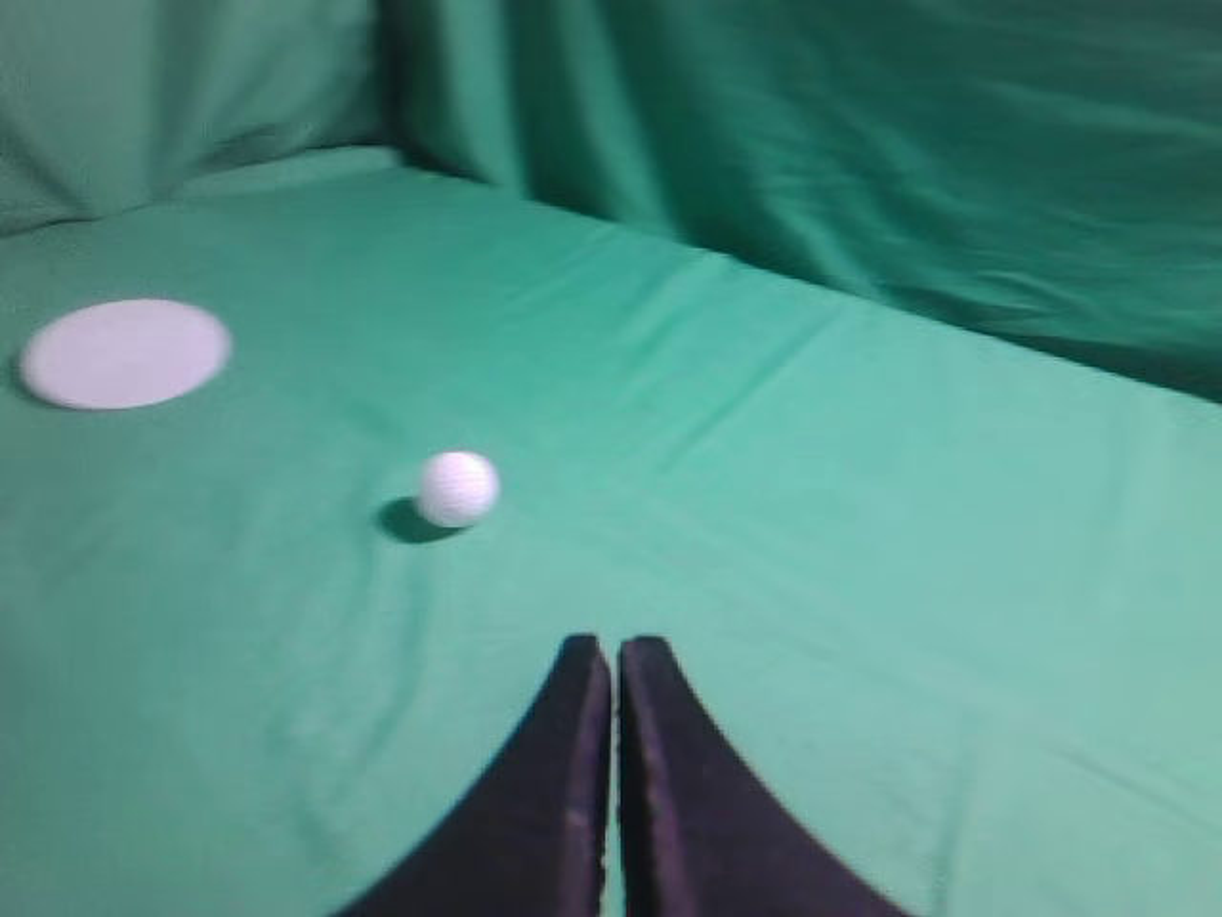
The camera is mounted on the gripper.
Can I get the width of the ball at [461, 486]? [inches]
1.6 inches

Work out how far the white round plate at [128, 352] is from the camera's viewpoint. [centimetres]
63.8 centimetres

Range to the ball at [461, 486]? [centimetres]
48.9 centimetres

